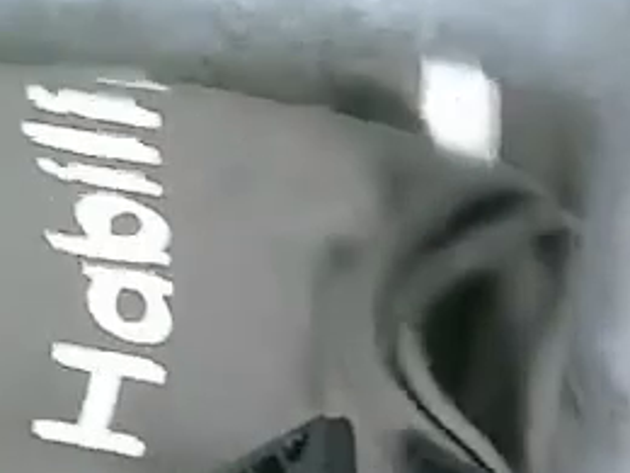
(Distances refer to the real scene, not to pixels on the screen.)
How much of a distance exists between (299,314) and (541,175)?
0.199 ft

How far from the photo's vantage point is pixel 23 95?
0.15 meters

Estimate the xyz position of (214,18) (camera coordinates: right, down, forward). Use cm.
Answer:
(-1.7, -3.8, 19.3)

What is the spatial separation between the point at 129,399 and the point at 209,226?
0.03 m

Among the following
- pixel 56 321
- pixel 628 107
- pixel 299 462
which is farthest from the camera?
pixel 628 107

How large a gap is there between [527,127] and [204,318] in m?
0.07

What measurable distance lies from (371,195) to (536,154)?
0.170 feet

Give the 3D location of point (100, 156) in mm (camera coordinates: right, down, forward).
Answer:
(-29, -11, 153)

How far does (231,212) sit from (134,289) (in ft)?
0.06

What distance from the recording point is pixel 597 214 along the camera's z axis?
7.43 inches

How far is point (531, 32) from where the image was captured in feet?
0.61

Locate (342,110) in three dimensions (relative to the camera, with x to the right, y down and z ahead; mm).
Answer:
(5, -22, 192)

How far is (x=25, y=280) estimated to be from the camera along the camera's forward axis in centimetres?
15.7

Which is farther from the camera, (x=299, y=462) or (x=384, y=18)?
(x=384, y=18)

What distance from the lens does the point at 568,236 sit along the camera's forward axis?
0.596ft

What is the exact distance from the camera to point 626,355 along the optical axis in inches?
7.57

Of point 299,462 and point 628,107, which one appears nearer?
point 299,462

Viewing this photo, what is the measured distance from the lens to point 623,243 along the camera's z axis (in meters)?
0.19

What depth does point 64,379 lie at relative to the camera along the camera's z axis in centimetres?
15.8

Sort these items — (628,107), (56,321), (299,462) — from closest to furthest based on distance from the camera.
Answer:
(299,462) → (56,321) → (628,107)

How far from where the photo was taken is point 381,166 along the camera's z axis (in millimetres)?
149
